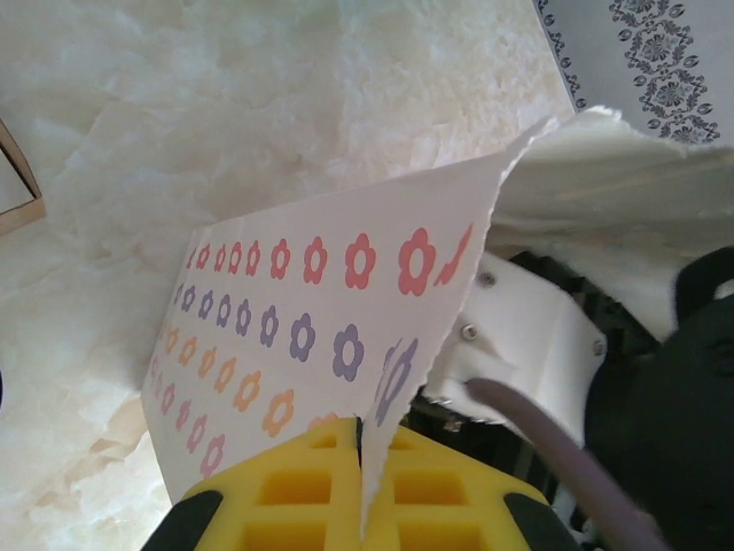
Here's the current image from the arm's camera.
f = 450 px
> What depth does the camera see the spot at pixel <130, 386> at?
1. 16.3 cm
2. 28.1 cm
2
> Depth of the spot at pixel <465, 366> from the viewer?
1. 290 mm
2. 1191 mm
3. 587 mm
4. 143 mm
4
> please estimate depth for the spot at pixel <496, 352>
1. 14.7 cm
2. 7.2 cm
1
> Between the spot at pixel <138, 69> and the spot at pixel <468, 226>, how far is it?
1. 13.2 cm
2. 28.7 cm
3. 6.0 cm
2
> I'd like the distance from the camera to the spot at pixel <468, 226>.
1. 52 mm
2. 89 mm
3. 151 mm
2
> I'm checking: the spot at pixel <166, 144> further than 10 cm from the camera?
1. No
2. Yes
2
